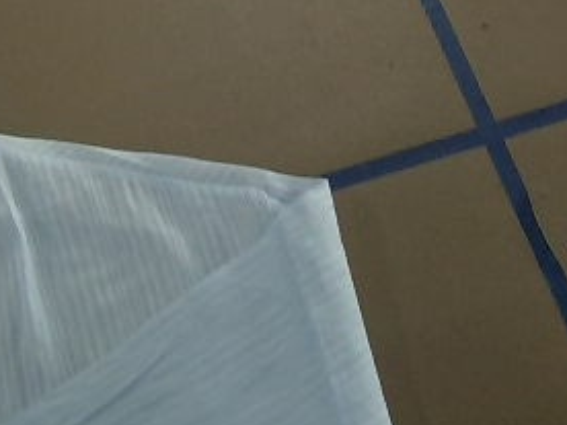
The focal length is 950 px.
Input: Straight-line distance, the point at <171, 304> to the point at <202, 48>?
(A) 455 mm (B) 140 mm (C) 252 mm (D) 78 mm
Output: (B)
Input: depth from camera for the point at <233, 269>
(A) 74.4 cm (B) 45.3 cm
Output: (B)
